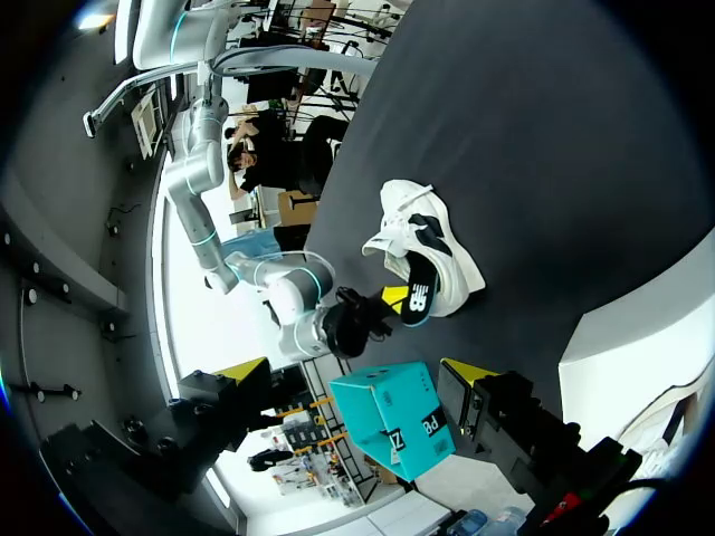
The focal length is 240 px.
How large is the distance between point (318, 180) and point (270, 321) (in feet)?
7.394

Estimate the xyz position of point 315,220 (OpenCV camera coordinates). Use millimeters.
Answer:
(-177, -236, 1022)

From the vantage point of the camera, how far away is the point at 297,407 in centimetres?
243.3

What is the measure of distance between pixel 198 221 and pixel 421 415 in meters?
0.799

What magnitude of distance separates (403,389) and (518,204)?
0.441 meters

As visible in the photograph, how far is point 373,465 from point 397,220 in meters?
3.500

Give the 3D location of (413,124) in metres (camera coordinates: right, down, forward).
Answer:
(0.119, -0.303, 0.401)

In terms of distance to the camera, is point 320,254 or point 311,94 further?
point 311,94

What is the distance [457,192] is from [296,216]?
2850 millimetres

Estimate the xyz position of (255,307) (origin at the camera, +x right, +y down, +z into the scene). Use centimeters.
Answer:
(-142.3, 48.5, 312.4)

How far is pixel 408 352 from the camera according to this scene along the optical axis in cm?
59.0

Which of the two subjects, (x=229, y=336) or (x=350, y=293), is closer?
(x=350, y=293)

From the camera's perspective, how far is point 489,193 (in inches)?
12.07

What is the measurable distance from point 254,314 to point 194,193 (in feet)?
9.391

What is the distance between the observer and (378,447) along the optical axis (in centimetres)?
64.4

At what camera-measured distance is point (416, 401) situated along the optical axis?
48.3 centimetres

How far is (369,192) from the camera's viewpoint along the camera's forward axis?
0.601 m

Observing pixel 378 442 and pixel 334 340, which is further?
pixel 378 442

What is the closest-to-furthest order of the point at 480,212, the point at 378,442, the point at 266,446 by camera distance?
the point at 480,212 < the point at 378,442 < the point at 266,446

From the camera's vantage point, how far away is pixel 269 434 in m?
2.542

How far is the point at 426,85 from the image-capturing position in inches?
13.20

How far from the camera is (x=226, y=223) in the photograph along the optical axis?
3.416 meters

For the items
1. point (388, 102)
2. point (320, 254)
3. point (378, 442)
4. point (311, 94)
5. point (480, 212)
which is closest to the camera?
point (480, 212)
